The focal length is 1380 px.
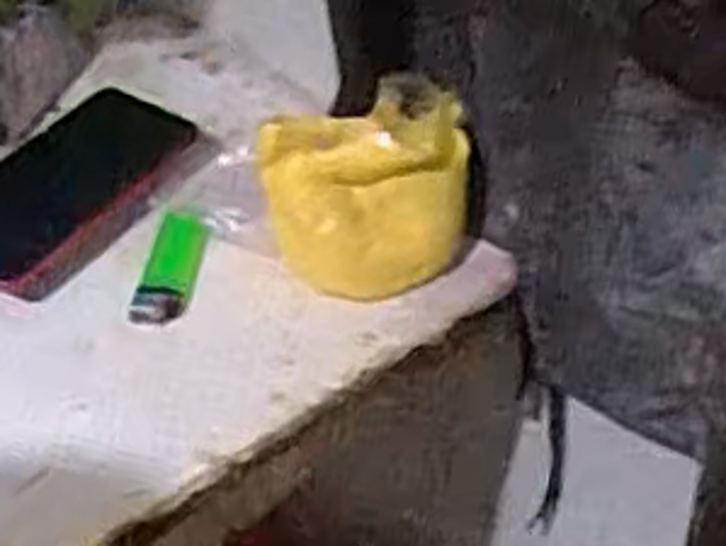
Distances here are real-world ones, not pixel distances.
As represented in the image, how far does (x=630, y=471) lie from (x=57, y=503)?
1.144 feet

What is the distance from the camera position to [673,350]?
2.243 feet

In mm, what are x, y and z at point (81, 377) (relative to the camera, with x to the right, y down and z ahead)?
(-135, 50, 671)

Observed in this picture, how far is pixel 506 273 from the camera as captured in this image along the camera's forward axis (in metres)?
0.71

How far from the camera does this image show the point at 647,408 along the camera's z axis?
0.71 m

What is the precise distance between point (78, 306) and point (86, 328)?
0.01m

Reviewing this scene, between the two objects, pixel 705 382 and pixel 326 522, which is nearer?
pixel 705 382

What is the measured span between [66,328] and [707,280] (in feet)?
1.04

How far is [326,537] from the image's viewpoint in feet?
3.03

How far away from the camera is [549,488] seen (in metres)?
0.84

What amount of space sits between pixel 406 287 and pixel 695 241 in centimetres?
14.3

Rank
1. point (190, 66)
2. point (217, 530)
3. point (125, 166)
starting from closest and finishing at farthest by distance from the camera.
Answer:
point (217, 530), point (125, 166), point (190, 66)

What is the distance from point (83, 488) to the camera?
60.2cm

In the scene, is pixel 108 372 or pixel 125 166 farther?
pixel 125 166

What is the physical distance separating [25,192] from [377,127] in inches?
8.71

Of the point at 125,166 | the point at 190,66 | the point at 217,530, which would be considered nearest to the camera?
the point at 217,530

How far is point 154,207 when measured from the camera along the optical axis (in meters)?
0.74

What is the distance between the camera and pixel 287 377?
0.66m

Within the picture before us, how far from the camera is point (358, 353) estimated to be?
66.9 cm

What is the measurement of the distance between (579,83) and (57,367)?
28.8cm

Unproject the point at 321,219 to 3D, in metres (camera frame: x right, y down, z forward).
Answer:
(-0.021, -0.027, 0.693)

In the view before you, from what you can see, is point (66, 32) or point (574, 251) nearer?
point (574, 251)

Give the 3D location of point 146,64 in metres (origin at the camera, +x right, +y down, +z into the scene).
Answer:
(-0.136, -0.131, 0.869)
